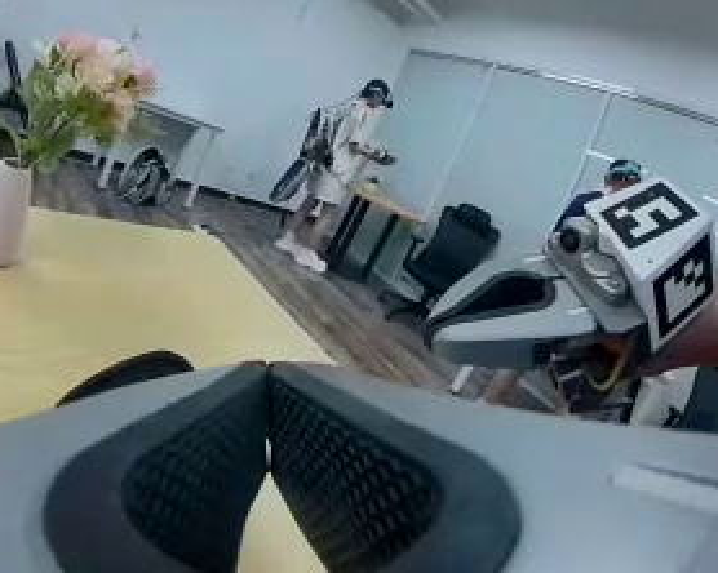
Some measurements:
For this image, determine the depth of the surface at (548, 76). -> 311.6 centimetres
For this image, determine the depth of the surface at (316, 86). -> 367.6 centimetres
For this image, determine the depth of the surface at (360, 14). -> 358.4 centimetres
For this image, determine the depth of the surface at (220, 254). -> 73.5 centimetres
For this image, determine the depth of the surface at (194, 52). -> 271.4 centimetres
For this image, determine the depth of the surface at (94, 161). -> 267.5 centimetres
